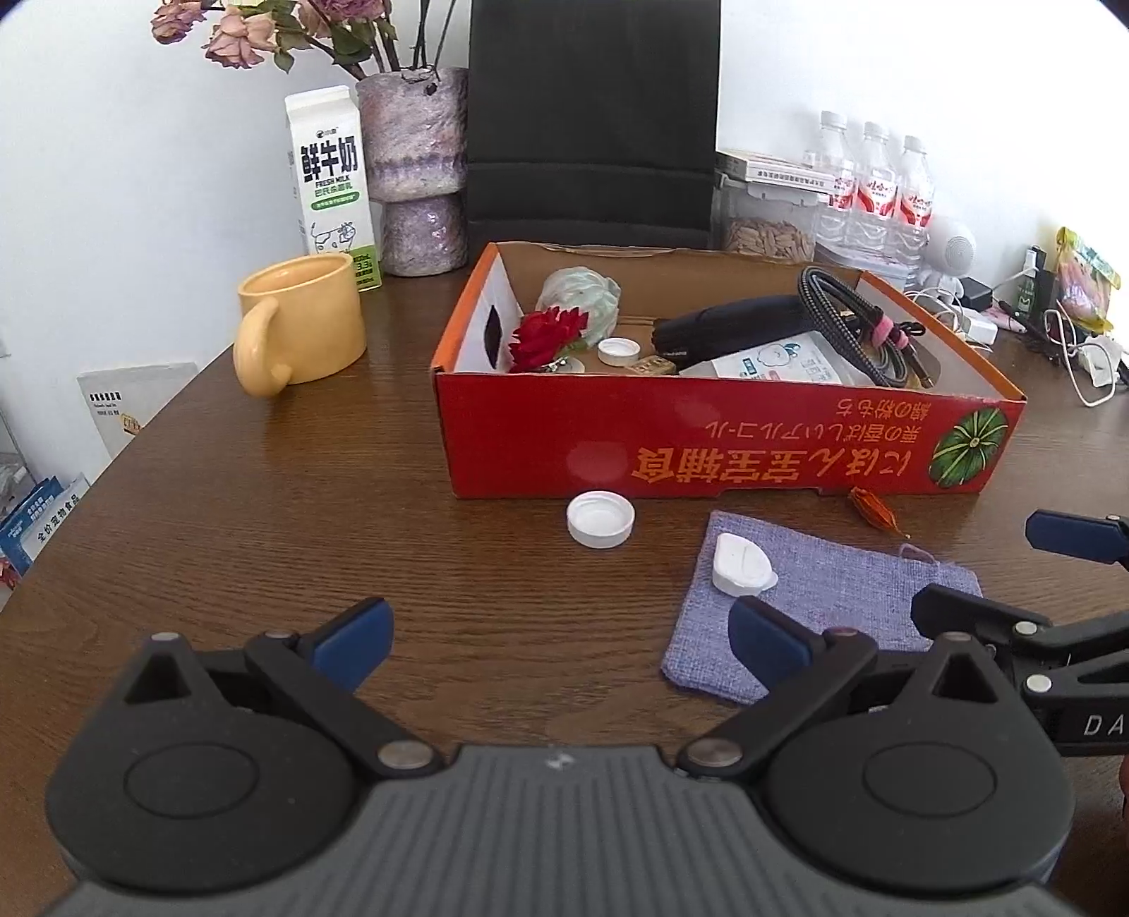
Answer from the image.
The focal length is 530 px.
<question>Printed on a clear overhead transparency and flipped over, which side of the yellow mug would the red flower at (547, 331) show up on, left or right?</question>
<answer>Left.</answer>
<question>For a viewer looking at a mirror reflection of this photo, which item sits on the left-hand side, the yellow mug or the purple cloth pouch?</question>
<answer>The purple cloth pouch.</answer>
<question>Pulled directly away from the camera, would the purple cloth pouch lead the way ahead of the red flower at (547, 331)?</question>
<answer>No.</answer>
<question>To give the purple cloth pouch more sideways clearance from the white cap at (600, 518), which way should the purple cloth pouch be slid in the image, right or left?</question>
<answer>Right.</answer>
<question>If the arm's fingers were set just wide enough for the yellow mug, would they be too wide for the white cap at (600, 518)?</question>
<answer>Yes.</answer>
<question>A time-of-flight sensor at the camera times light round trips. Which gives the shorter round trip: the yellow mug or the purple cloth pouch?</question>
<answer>The purple cloth pouch.</answer>
